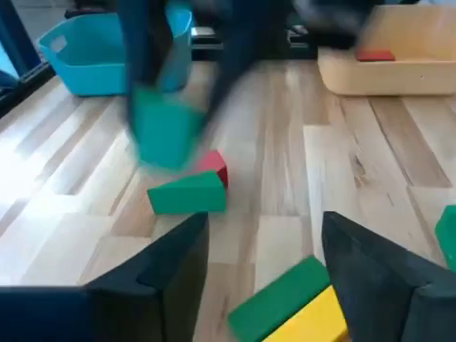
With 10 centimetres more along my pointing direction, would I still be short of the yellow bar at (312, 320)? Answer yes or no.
no
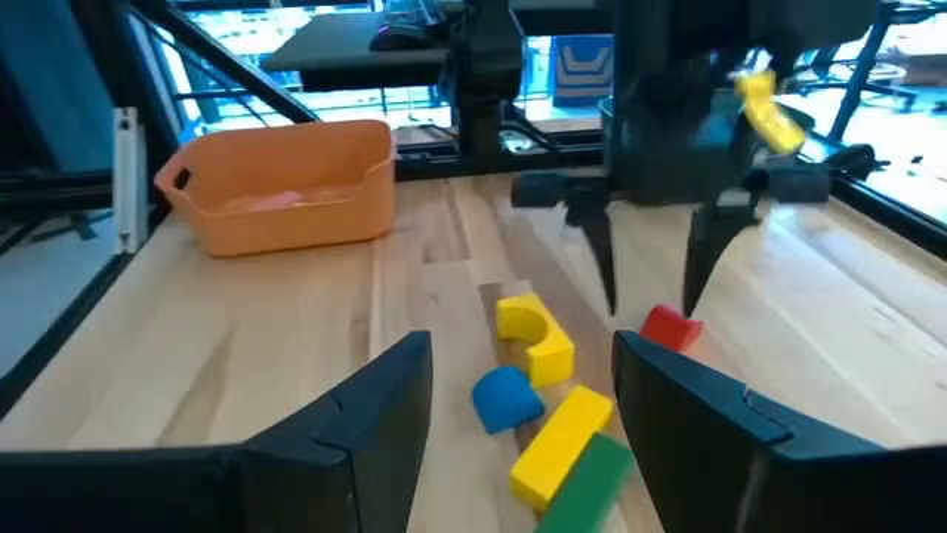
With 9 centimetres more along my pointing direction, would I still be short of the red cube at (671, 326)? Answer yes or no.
yes
